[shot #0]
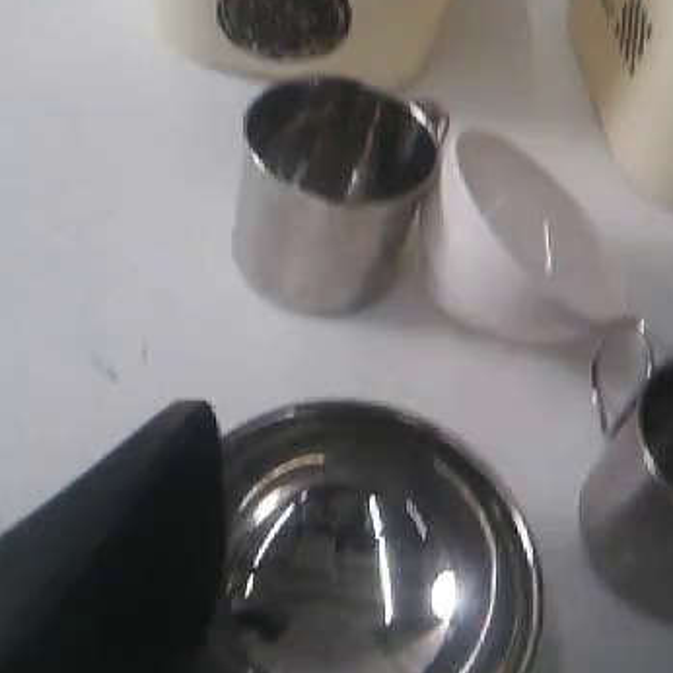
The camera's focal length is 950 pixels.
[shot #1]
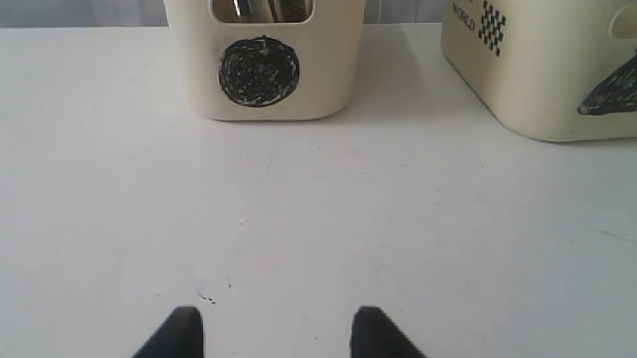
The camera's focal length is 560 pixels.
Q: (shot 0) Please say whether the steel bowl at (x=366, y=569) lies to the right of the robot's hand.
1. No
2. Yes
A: 1
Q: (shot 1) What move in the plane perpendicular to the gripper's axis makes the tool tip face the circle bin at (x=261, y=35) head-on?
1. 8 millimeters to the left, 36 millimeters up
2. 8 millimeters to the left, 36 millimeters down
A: 1
